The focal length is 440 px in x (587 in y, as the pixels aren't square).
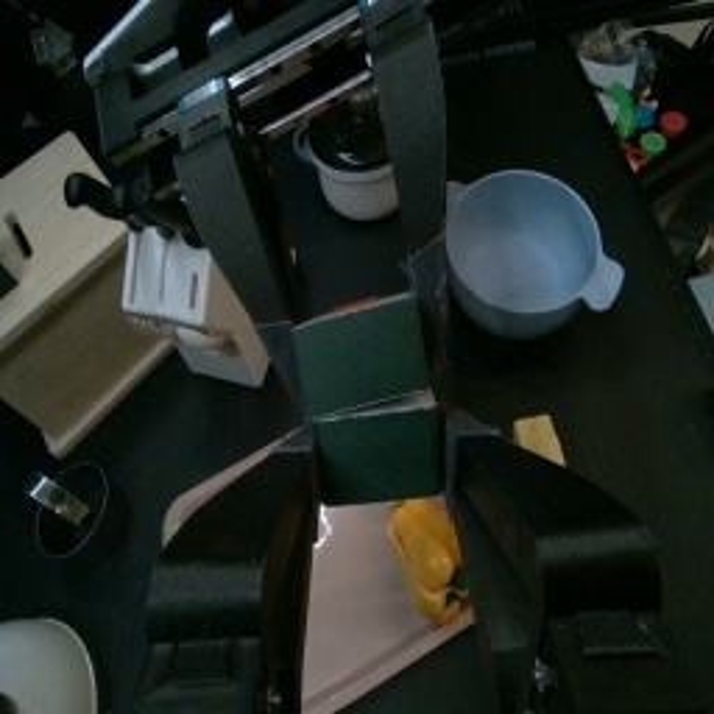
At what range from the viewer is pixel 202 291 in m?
0.301
